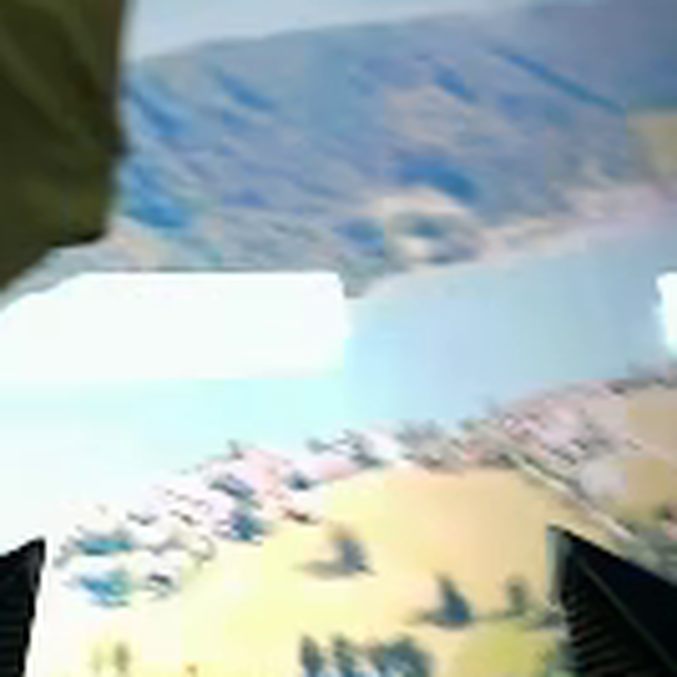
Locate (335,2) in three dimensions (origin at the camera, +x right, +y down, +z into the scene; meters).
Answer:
(-0.001, -0.154, 0.564)

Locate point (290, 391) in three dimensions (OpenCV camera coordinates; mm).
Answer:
(-19, 21, 481)

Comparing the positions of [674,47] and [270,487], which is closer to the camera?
[270,487]

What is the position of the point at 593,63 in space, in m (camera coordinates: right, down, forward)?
(0.128, -0.139, 0.629)

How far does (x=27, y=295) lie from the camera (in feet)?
1.463

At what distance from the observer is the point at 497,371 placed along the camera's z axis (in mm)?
530

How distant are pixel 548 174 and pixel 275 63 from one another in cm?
14.2

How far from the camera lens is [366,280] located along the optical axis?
0.517 metres

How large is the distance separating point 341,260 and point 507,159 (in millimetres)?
114

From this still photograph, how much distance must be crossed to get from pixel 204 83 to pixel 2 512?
20.9 centimetres

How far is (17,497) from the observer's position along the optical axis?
0.416 metres

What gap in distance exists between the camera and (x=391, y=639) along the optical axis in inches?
18.08

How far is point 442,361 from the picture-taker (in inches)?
20.44

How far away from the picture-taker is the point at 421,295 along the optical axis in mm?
527

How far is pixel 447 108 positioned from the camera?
577mm

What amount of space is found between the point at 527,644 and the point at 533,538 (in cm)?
4.5

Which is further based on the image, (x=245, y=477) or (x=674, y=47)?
(x=674, y=47)

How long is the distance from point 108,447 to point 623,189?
305 mm

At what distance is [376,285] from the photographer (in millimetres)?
519

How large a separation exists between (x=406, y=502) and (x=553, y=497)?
7.2cm

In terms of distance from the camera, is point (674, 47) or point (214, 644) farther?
point (674, 47)
